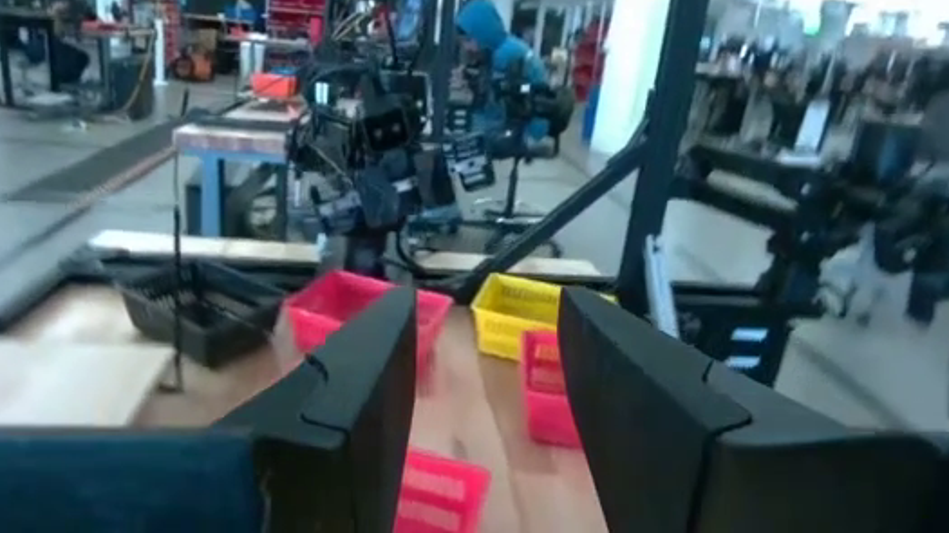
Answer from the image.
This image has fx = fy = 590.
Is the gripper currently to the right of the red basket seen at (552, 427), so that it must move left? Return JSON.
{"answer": false}

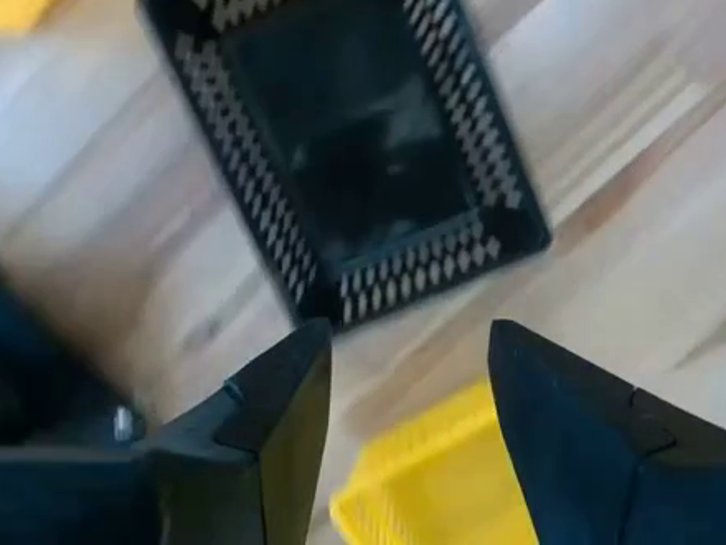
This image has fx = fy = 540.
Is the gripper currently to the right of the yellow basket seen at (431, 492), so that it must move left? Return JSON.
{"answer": false}

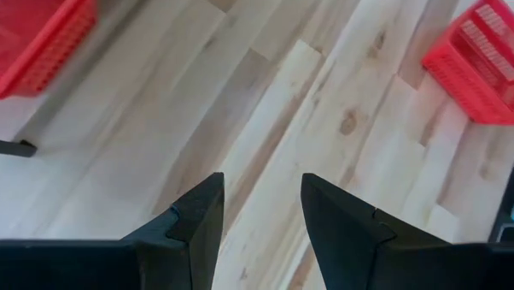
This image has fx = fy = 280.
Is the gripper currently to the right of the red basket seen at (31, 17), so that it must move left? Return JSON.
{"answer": true}

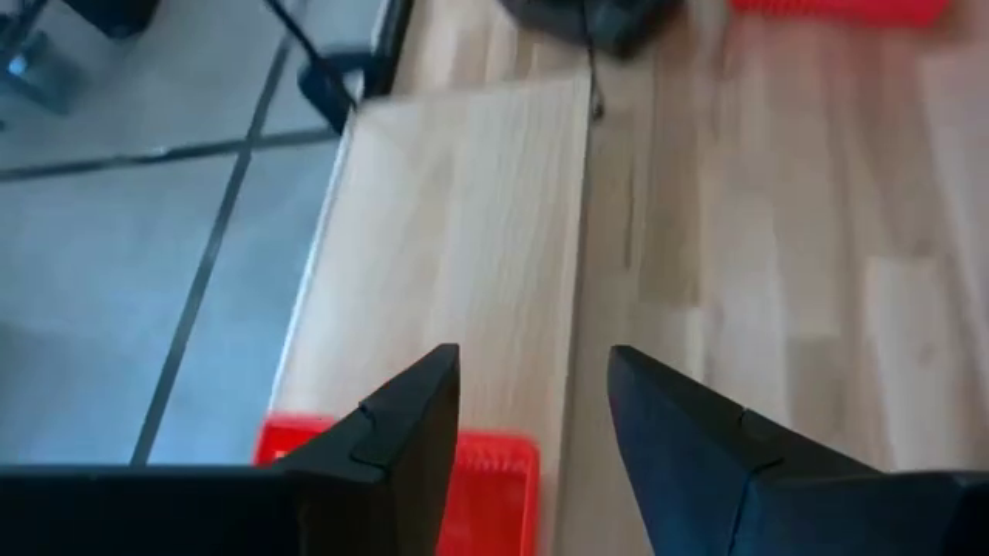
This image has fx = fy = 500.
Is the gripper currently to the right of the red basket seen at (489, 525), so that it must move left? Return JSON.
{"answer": true}

